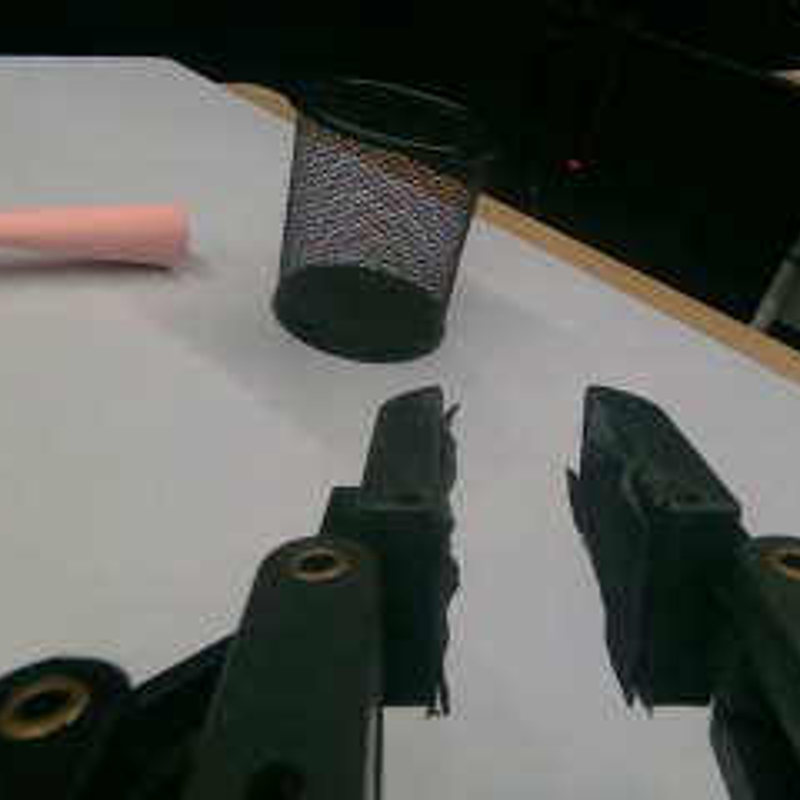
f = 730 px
### How wide must the gripper open to fit around the cup at column 391, row 158 (cm)? No need to be exact.
7

### Is it the brush handle at column 138, row 235 or the cup at column 391, row 158 that's farther from the camera?
brush handle

